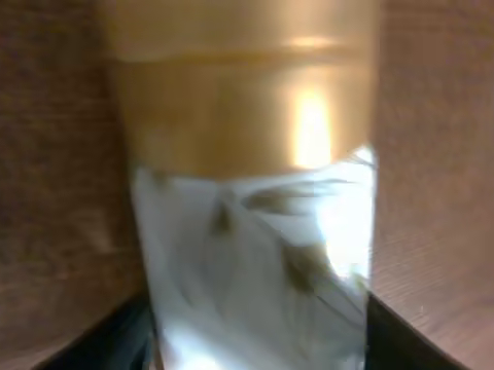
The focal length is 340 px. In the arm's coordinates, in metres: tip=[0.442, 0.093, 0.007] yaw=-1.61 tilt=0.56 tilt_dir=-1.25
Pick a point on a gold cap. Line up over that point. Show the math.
Gold cap: at (244, 73)
Where the gripper would land: (244, 306)
Error right in the picture: about 0.004 m
Error up in the picture: about 0.063 m
Picture right, in the arm's axes = (cos(yaw), sin(yaw)) = (cos(-1.61), sin(-1.61)) = (-0.039, -0.999)
Picture up, in the arm's axes = (-sin(yaw), cos(yaw)) = (0.999, -0.039)
Move = error right * picture right + error up * picture up = 0.004 * (-0.039, -0.999) + 0.063 * (0.999, -0.039) = (0.063, -0.006) m
Target = tip + move = (0.442, 0.093) + (0.063, -0.006) = (0.505, 0.087) m
Length of the move = sqrt(0.063^2 + (-0.006)^2) = 0.063 m
Lined up before moving (within 0.02 m)? 0.063 >= 0.02, so no
